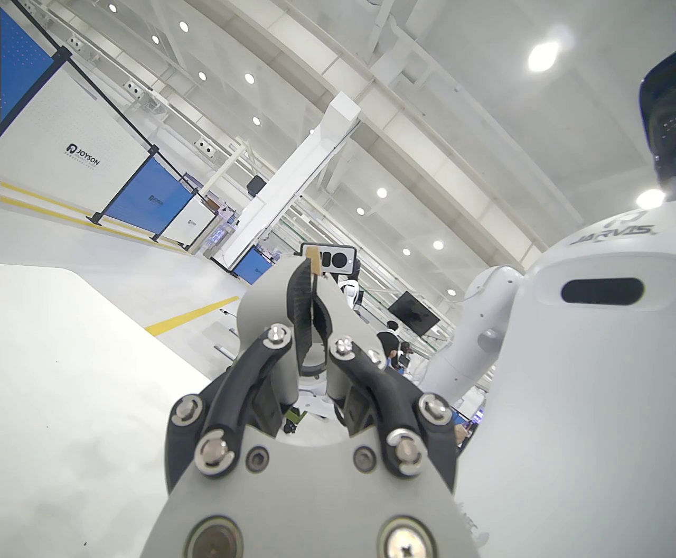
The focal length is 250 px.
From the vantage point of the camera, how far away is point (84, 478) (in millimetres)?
251

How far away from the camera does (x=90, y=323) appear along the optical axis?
473mm

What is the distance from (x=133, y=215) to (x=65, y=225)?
132.3 cm

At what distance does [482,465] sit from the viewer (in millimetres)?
220

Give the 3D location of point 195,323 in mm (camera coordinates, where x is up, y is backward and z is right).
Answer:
(-438, -2626, -1305)

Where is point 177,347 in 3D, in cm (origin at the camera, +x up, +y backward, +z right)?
(-53.2, -201.9, -115.0)

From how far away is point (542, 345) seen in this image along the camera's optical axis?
0.234 meters

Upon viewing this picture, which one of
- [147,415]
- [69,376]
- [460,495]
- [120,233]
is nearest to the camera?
[460,495]

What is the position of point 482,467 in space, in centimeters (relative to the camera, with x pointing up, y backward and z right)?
(-17.0, -21.8, 15.0)

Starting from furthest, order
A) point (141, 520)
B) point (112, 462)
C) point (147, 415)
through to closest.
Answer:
point (147, 415) > point (112, 462) > point (141, 520)

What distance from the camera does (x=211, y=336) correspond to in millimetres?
2665

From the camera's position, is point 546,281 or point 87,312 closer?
point 546,281

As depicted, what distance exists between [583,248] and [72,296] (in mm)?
815

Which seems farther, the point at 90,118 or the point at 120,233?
the point at 120,233

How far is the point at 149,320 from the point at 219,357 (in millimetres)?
720

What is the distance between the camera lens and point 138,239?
3.457 metres

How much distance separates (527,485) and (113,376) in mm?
562

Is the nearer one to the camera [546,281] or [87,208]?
[546,281]

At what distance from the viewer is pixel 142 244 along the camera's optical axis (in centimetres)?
340.4

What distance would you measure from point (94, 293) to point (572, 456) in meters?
0.817

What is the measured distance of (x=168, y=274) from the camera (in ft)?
10.517

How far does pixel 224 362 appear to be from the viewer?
2422 millimetres

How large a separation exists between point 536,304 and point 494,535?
0.214m
